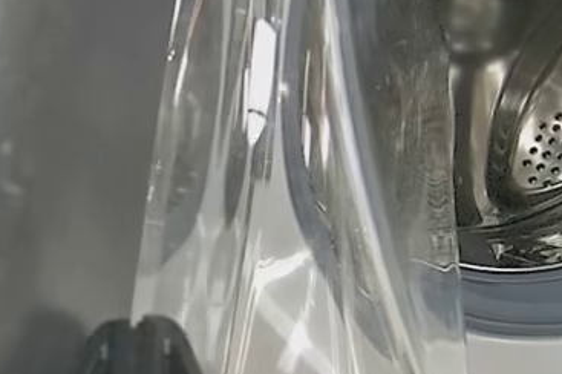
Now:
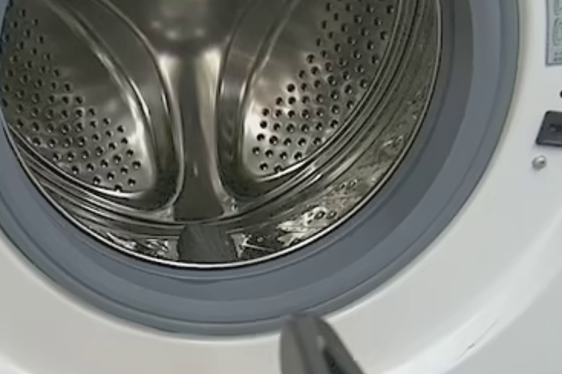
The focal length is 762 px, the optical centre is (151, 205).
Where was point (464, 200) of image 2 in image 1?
out of view
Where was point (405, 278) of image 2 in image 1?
out of view
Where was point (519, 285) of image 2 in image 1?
out of view
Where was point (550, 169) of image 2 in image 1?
out of view
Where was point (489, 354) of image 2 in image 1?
out of view
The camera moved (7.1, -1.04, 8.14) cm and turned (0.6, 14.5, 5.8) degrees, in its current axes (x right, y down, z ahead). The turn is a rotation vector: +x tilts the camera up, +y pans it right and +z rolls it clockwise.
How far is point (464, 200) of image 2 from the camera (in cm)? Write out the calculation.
Same point in image 1: out of view, so can't triangulate
Estimated depth ≈ 46.9 cm
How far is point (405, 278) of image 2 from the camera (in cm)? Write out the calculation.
Same point in image 1: out of view, so can't triangulate
Estimated depth ≈ 49.3 cm
